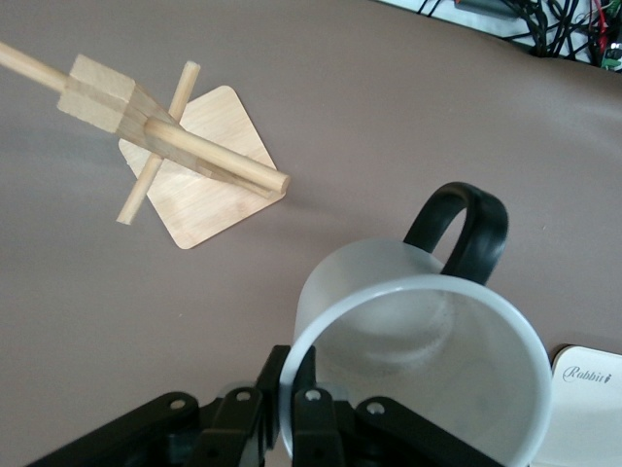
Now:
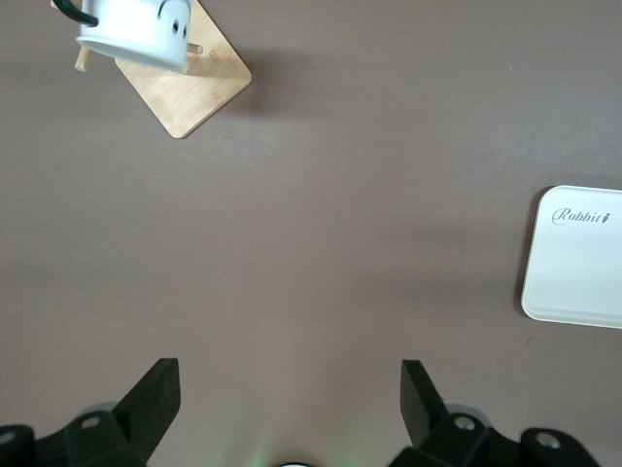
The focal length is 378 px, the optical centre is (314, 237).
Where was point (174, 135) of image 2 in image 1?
[181, 246]
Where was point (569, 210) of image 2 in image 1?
[578, 369]
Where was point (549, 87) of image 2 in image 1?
[574, 250]
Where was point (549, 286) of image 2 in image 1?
[553, 442]
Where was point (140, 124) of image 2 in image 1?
[137, 223]
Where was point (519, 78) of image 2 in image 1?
[550, 237]
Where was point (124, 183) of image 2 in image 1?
[101, 292]
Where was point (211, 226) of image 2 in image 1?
[208, 355]
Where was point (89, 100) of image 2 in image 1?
[72, 184]
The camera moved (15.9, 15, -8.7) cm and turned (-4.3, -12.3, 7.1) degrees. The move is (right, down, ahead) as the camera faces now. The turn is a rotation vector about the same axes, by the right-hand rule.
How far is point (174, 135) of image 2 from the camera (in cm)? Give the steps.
Match in image 1: (181, 246)
Lens distortion: small
Corrected for the turn = (181, 246) rotated by (4.3, 12.3, -7.1) degrees = (267, 229)
Shift in y = 229 − 135 = 94 px
Pixels from centre = 229 − 237 = -8 px
Depth = (focal length × move down − pixels from centre × move ahead) / shift = (378 × 15 − (-8) × (-8.7)) / 94 = (5670 − 69.6) / 94 = 5600.4 / 94 = 59.6 cm
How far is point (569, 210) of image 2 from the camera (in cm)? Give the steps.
Match in image 1: (578, 369)
Lens distortion: small
Corrected for the turn = (578, 369) rotated by (4.3, 12.3, -7.1) degrees = (731, 317)
Shift in x = 731 − 569 = 162 px
Pixels from centre = 731 − 314 = 417 px
Depth = (focal length × move right − pixels from centre × move ahead) / shift = (378 × 15.9 − 417 × (-8.7)) / 162 = (6010.2 − (-3627.9)) / 162 = 9638.1 / 162 = 59.5 cm
